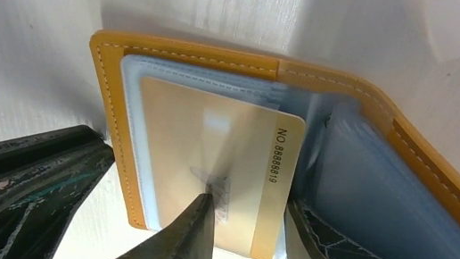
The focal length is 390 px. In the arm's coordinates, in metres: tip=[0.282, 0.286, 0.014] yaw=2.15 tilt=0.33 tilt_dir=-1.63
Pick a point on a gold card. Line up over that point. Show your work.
Gold card: pixel (219, 165)
Going straight down, the gripper lands at: (248, 200)
Error right in the picture ~ -0.010 m
Error up in the picture ~ 0.018 m
Picture right, in the arm's axes = (cos(yaw), sin(yaw)) = (cos(2.15), sin(2.15)) = (-0.547, 0.837)
Picture up, in the arm's axes = (-sin(yaw), cos(yaw)) = (-0.837, -0.547)
Move = error right * picture right + error up * picture up = -0.010 * (-0.547, 0.837) + 0.018 * (-0.837, -0.547) = (-0.010, -0.018) m
Target = tip + move = (0.282, 0.286) + (-0.010, -0.018) = (0.272, 0.268) m
Length of the move = sqrt((-0.010)**2 + (-0.018)**2) = 0.021 m
Lined up already (within 0.02 m)? 0.021 >= 0.02, so no
